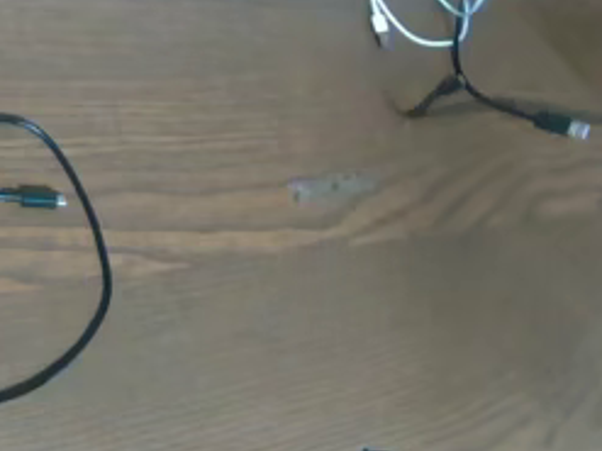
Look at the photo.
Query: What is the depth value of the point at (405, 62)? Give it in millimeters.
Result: 699 millimeters
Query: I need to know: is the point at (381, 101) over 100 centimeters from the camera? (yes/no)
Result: no
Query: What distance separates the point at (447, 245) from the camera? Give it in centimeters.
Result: 66.7 centimeters
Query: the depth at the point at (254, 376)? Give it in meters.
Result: 0.515 meters
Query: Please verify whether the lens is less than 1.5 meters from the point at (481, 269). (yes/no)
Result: yes
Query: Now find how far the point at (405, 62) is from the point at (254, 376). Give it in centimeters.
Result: 31.9 centimeters
